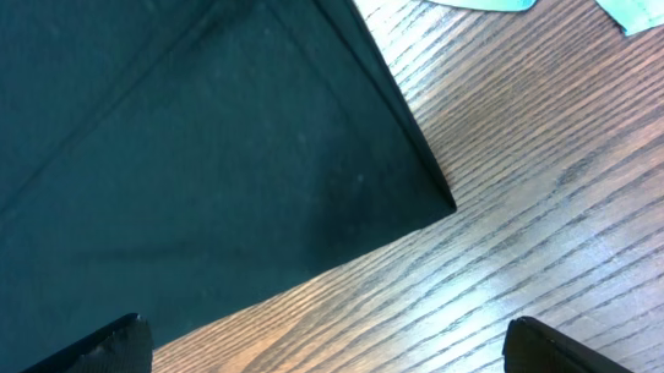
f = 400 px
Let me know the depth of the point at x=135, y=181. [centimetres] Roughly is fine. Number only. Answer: 22
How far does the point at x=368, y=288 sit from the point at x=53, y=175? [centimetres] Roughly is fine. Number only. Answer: 20
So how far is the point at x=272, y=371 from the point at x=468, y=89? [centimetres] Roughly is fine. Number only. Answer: 19
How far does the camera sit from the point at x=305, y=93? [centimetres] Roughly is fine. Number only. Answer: 19
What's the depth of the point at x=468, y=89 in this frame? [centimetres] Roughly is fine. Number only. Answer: 17
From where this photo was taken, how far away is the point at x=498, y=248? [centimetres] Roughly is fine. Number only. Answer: 19
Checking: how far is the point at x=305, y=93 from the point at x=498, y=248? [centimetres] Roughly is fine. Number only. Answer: 12
